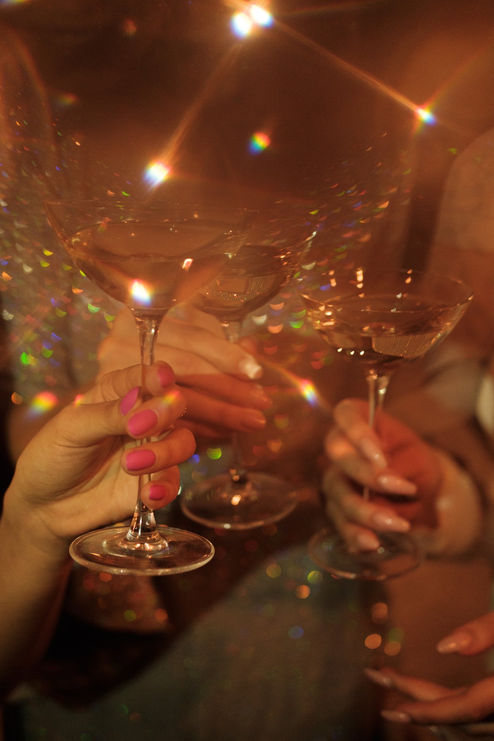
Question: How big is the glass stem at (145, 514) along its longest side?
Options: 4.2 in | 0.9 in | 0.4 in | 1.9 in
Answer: 4.2 in

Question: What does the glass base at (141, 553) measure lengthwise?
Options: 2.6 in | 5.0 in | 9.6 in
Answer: 2.6 in

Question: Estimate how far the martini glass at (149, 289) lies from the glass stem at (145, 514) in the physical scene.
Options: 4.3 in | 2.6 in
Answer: 4.3 in

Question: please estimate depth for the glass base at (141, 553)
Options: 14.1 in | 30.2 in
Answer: 14.1 in

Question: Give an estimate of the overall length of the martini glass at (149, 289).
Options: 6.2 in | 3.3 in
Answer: 6.2 in

